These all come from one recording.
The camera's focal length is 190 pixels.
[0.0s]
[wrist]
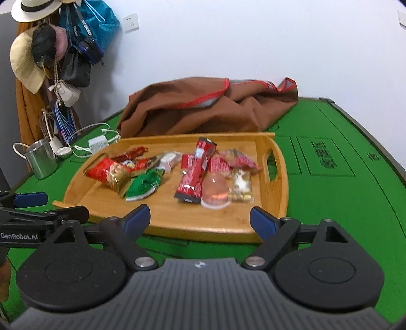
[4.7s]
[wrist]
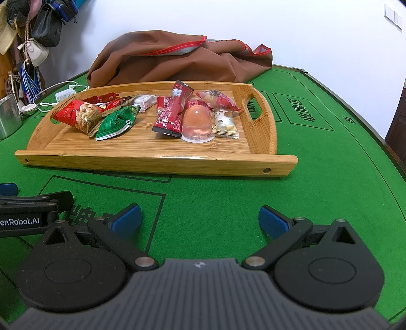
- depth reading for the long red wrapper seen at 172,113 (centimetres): 24.1
